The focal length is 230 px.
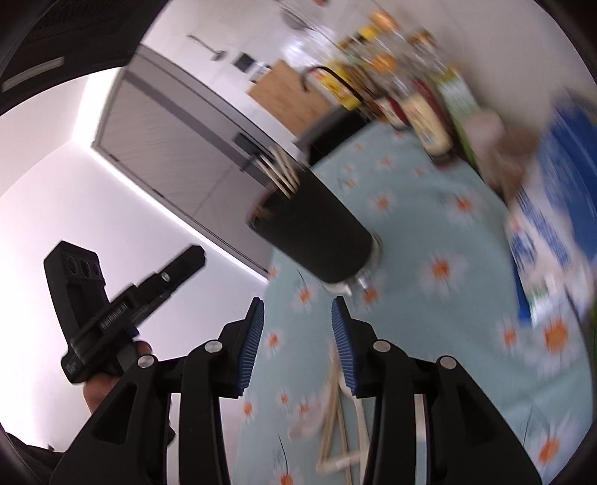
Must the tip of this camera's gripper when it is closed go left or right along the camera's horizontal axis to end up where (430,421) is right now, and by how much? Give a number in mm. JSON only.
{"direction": "right", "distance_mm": 41}

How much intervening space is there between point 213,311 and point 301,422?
143.3 centimetres

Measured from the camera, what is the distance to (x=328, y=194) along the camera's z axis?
0.275 m

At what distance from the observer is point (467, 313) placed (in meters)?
0.170

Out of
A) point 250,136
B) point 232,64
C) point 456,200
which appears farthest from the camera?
point 250,136

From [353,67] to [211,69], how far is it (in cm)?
90.9

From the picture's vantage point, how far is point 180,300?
1.367m

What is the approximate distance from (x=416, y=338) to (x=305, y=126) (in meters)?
1.120

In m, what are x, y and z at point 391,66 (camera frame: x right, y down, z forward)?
(0.129, -0.244, 0.214)

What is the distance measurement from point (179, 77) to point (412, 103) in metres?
1.270

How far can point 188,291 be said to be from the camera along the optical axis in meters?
1.441

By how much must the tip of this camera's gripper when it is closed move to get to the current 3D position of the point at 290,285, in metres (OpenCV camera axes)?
(-0.011, 0.036, 0.313)

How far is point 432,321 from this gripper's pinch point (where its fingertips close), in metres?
0.161

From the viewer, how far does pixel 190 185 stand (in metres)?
1.397

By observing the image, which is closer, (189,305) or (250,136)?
(250,136)

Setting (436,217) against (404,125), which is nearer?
(436,217)

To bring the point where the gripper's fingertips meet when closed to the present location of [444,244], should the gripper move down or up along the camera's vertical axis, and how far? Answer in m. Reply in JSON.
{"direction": "up", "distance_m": 0.041}

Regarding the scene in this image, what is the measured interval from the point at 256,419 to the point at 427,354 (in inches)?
10.63

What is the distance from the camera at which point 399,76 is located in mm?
226

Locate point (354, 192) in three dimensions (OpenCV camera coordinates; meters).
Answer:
(0.125, -0.117, 0.465)

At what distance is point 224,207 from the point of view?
1507 mm

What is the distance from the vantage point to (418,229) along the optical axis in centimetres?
28.1

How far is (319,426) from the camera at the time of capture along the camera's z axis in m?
0.209

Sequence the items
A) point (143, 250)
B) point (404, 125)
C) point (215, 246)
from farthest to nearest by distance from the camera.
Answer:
1. point (215, 246)
2. point (143, 250)
3. point (404, 125)

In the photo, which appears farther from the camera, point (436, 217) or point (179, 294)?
point (179, 294)

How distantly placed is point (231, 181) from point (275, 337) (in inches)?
47.44

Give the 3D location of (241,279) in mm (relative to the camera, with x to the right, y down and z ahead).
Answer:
(-441, 258, 1828)
